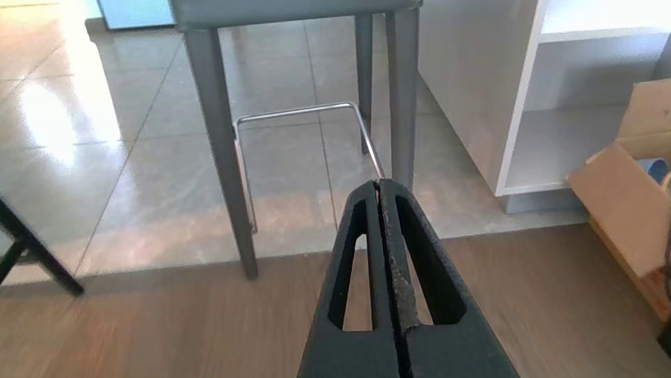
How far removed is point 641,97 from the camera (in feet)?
2.832

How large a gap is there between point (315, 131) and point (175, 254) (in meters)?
0.612

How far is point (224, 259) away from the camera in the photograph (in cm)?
101.7

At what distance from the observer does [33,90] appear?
5.859ft

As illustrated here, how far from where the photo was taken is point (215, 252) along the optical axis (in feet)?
3.393

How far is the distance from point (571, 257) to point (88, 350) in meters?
1.006

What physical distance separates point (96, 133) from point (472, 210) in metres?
1.215

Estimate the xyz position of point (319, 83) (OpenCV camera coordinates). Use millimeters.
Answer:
(-60, -395, 1716)

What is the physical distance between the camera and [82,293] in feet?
3.131

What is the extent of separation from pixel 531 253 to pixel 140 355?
829 millimetres

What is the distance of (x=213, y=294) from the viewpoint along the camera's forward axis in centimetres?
93.8

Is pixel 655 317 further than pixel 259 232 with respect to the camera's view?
No

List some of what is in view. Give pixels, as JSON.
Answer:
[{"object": "metal footrest", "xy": [297, 112]}, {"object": "open cardboard box", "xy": [668, 157]}]

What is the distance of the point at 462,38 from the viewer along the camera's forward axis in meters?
1.094

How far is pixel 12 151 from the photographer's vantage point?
4.686ft

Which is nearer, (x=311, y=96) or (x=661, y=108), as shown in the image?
(x=661, y=108)

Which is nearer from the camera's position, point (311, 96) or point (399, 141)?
point (399, 141)

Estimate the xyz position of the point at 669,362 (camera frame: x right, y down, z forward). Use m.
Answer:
(0.592, 0.308, 0.765)
